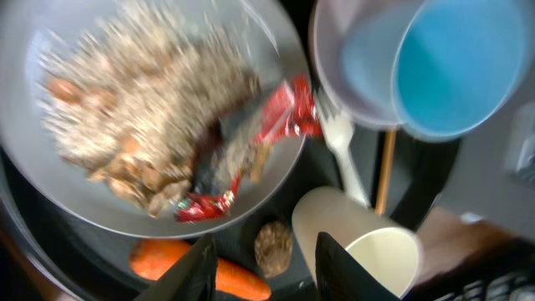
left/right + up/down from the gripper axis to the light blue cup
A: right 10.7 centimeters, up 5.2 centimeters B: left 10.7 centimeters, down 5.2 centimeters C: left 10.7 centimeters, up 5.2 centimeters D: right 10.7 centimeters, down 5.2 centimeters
A: right 10.7 centimeters, up 5.2 centimeters
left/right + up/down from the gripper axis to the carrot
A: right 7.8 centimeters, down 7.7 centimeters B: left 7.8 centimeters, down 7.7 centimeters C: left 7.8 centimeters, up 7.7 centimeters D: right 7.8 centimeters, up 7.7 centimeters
B: left 7.8 centimeters, down 7.7 centimeters
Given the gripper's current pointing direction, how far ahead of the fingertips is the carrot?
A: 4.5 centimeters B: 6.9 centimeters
B: 6.9 centimeters
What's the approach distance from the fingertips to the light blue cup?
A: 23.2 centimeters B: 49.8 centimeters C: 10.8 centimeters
C: 10.8 centimeters
